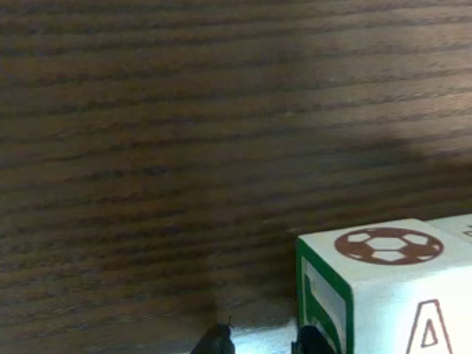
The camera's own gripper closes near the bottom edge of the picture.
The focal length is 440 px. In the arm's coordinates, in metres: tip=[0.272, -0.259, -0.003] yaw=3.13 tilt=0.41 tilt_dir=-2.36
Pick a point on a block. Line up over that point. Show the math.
Block: pixel (398, 284)
Where the gripper would land: (250, 331)
Error right in the picture: about 0.019 m
Error up in the picture: about 0.020 m
Picture right, in the arm's axes = (cos(yaw), sin(yaw)) = (cos(3.13), sin(3.13)) = (-1.000, 0.012)
Picture up, in the arm's axes = (-sin(yaw), cos(yaw)) = (-0.012, -1.000)
Move = error right * picture right + error up * picture up = 0.019 * (-1.000, 0.012) + 0.020 * (-0.012, -1.000) = (-0.019, -0.020) m
New position = tip + move = (0.272, -0.259) + (-0.019, -0.020) = (0.253, -0.279) m
Distance to move = sqrt((-0.019)^2 + (-0.020)^2) = 0.028 m
Already lined up (within 0.02 m)? 0.028 >= 0.02, so no
